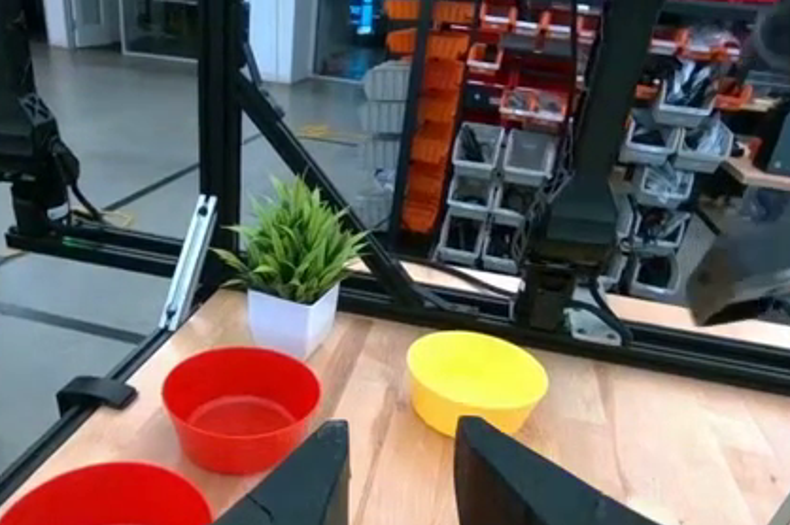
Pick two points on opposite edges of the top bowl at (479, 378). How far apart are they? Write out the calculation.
Real size ≈ 11.4 cm
Edge pixels: (413, 384), (547, 380)
Apparent size = sqrt((547 - 413)^2 + (384 - 380)^2) = 134 px
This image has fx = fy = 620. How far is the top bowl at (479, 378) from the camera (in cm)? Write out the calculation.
Depth = focal length * real size / apparent size = 620 * 11.4 / 134 = 52.7 cm
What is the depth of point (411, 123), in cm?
238.0
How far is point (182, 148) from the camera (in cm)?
366.3
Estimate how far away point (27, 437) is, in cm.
157.7
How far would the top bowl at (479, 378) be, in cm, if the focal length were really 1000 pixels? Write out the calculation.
Depth = focal length * real size / apparent size = 1000 * 11.4 / 134 = 85.1 cm
